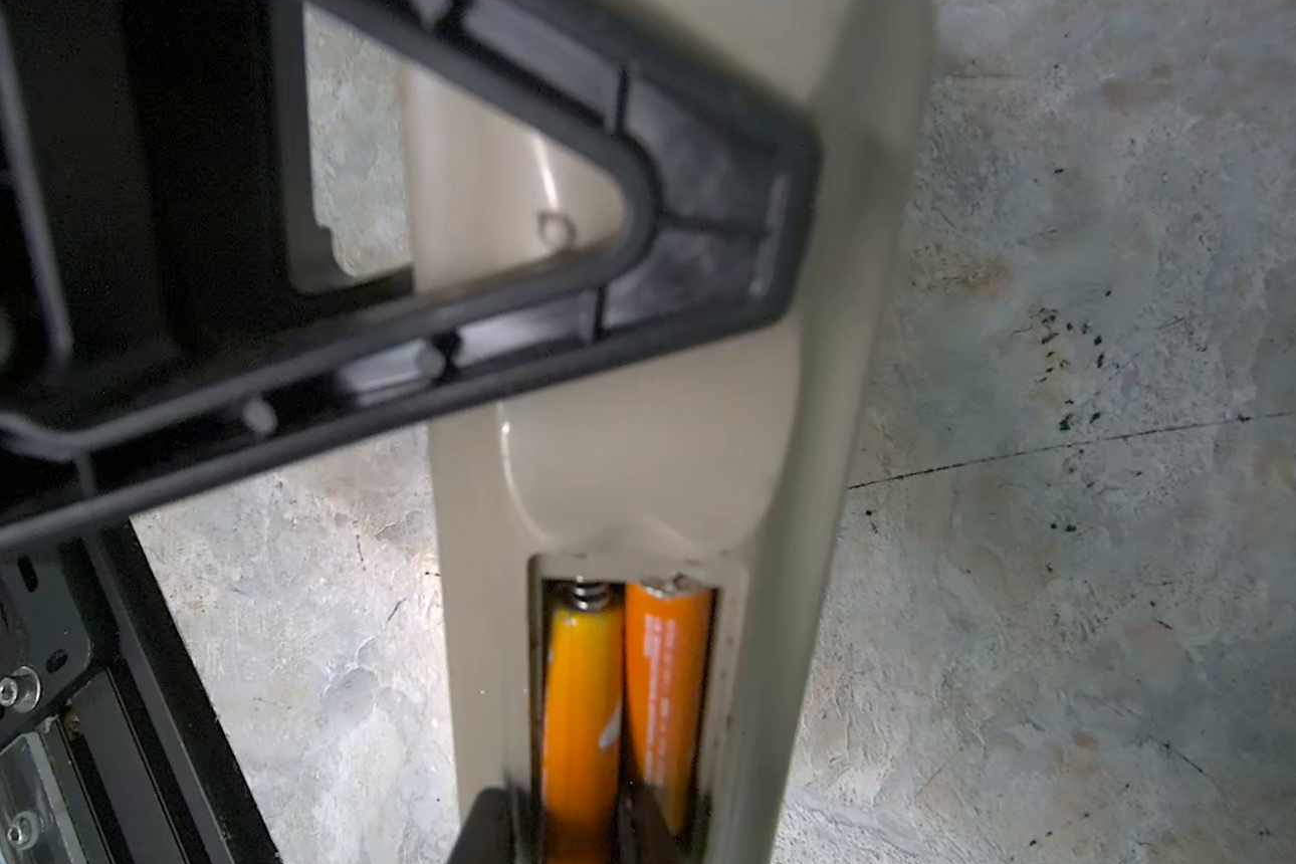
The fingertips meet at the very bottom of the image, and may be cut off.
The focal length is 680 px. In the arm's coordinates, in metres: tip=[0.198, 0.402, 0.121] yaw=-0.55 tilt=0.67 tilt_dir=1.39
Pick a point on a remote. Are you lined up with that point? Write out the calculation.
Remote: at (662, 471)
Where the gripper would land if lowered vertically: (550, 825)
Error right in the picture ≈ 0.021 m
Error up in the picture ≈ 0.043 m
Picture right, in the arm's axes = (cos(yaw), sin(yaw)) = (cos(-0.55), sin(-0.55)) = (0.853, -0.523)
Picture up, in the arm's axes = (-sin(yaw), cos(yaw)) = (0.523, 0.853)
Move = error right × picture right + error up × picture up = 0.021 × (0.853, -0.523) + 0.043 × (0.523, 0.853) = (0.040, 0.026) m
Goal = tip + move = (0.198, 0.402) + (0.040, 0.026) = (0.238, 0.428) m
Distance to move = √(0.040² + 0.026²) = 0.048 m
Lined up (within 0.02 m)? 0.048 ≥ 0.02, so no
